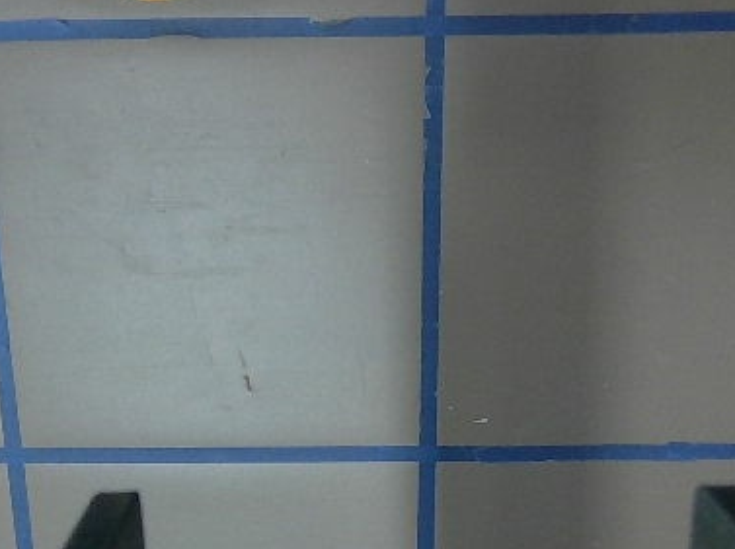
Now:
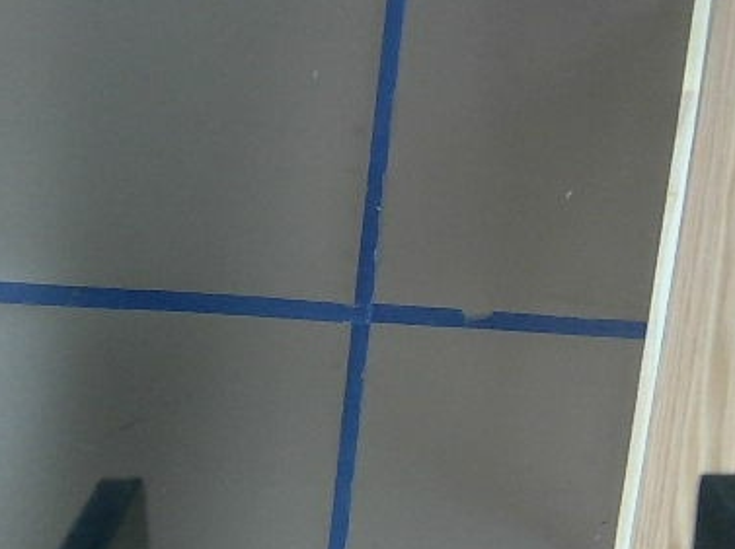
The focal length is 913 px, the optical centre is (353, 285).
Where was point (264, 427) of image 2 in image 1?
out of view
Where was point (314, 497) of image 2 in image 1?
out of view
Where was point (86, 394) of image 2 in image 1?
[644, 119]
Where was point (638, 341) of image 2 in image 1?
out of view
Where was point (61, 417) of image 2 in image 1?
[622, 142]
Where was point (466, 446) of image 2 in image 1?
out of view
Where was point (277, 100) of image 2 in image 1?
out of view
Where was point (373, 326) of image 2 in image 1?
out of view
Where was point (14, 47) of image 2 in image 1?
out of view
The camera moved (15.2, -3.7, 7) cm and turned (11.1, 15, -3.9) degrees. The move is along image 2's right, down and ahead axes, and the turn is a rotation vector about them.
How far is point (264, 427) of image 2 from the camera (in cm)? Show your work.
Match in image 1: out of view, so can't triangulate
Estimated depth: about 46.0 cm
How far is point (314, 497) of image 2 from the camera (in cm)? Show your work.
Match in image 1: out of view, so can't triangulate
Estimated depth: about 46.9 cm
